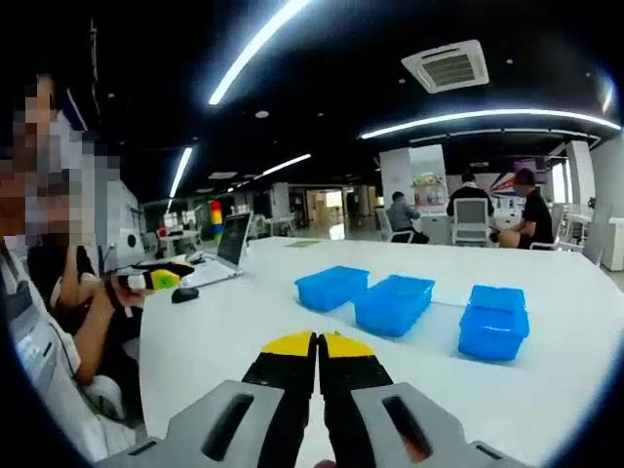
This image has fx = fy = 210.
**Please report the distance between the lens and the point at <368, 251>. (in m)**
1.00 m

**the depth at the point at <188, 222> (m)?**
5.13 m

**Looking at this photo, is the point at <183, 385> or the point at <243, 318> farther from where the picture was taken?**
the point at <243, 318>

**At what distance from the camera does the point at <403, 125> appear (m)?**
3.22 m

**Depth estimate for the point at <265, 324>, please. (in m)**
0.41 m

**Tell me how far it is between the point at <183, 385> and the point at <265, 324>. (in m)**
0.23 m

